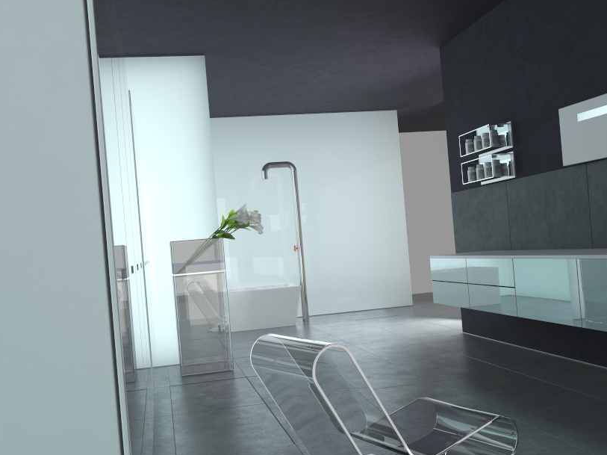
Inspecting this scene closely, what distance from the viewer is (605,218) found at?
5.86 m

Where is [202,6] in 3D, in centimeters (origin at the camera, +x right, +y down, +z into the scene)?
(-101, -220, 665)

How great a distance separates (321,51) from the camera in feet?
28.0

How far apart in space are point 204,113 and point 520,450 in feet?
18.6

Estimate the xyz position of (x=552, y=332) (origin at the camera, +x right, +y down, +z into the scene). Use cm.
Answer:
(255, 107, 679)

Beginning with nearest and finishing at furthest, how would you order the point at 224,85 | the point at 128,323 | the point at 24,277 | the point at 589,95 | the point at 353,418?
the point at 24,277, the point at 128,323, the point at 353,418, the point at 589,95, the point at 224,85

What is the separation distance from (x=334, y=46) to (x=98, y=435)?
7383 millimetres

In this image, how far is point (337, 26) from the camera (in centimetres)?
764

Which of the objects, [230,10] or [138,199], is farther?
[230,10]

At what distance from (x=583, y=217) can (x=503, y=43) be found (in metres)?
2.28

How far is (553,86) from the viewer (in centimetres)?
651

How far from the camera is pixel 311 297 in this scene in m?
12.3

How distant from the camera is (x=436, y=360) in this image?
7.00 m

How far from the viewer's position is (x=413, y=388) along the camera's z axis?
5.78m

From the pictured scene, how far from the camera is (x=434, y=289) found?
776 cm

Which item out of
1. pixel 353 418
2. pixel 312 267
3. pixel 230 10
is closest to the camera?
pixel 353 418

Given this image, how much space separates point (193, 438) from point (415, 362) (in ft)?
9.76

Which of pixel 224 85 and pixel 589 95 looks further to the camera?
pixel 224 85

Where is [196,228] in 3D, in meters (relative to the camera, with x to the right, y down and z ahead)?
(-1.31, 0.01, 8.12)

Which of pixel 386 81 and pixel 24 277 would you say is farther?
pixel 386 81

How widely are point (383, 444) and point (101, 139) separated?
234cm

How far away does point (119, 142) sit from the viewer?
2.42 meters

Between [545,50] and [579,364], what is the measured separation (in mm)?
3055
